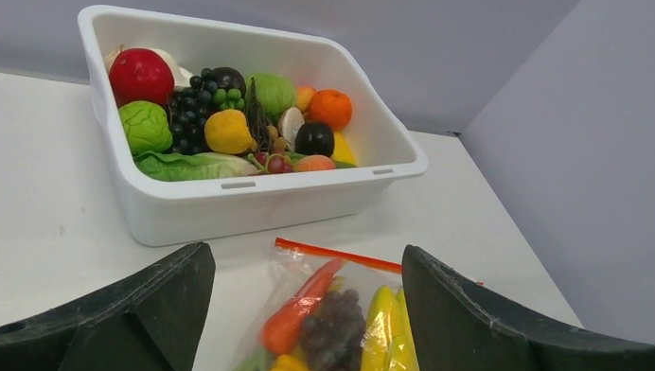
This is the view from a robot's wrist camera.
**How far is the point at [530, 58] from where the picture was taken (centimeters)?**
94.4

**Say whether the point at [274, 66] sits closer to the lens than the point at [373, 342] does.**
no

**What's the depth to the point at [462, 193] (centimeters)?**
87.7

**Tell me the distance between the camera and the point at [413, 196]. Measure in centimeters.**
79.3

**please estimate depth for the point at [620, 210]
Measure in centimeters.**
75.7

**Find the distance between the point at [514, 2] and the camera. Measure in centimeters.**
81.4

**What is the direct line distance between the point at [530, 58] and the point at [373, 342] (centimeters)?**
81.4

